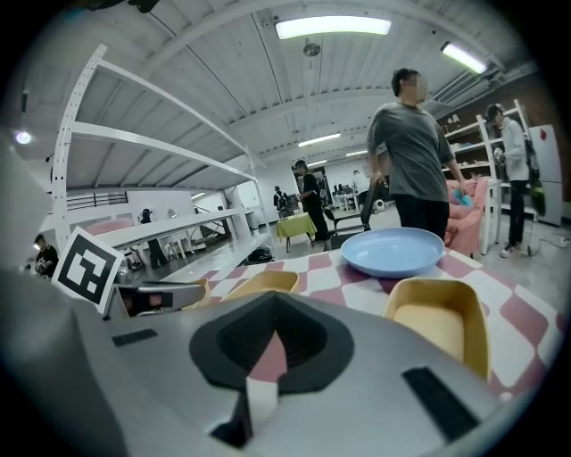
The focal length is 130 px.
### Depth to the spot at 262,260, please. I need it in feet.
6.2ft

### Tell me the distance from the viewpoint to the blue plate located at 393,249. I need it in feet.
1.0ft

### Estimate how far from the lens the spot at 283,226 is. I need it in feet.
8.5ft

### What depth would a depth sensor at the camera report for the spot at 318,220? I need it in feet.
8.2ft

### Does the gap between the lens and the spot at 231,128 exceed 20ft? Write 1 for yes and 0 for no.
0

